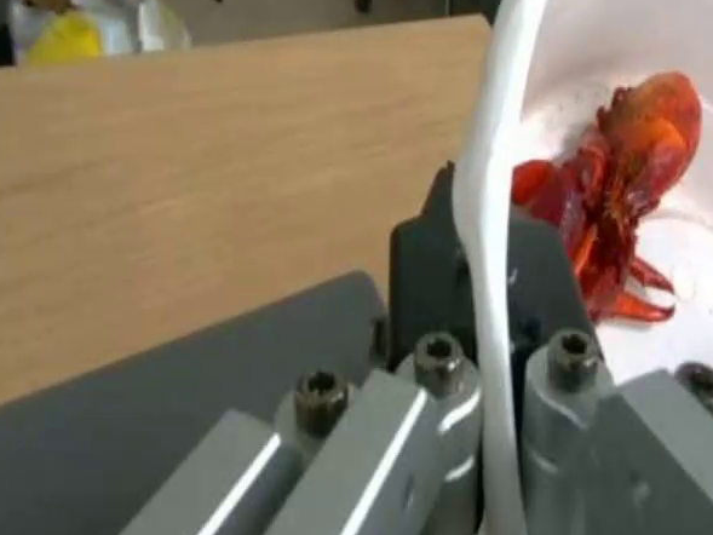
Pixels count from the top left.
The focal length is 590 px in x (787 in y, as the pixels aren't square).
| depth at pixel (133,414) | 45.7 cm. |
| more remote of pixel (51,318) and pixel (406,88) | Pixel (406,88). |
| depth reading for pixel (701,38) | 20.6 cm. |
